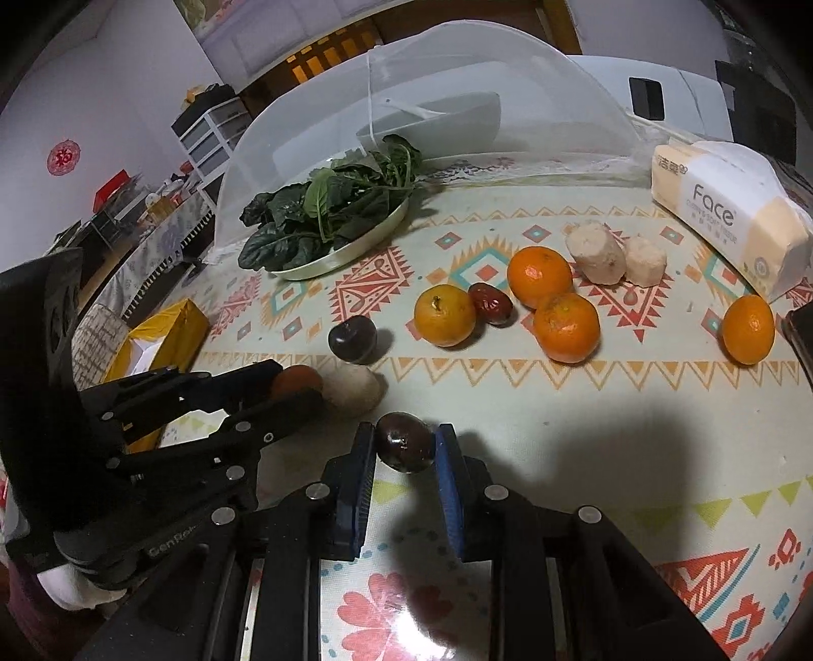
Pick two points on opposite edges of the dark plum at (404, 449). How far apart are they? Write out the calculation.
Actual span ~ 2.5 cm
Opposite edges: (404, 412), (404, 473)
Span in pixels = 473 - 412 = 61 px
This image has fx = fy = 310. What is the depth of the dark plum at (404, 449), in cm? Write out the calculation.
Distance from the camera = focal length * actual span / span in pixels = 310 * 2.5 / 61 = 12.7 cm
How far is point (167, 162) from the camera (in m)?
1.349
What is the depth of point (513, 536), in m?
0.061
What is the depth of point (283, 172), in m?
0.427
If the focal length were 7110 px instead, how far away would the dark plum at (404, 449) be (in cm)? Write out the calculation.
Distance from the camera = focal length * actual span / span in pixels = 7110 * 2.5 / 61 = 291.4 cm
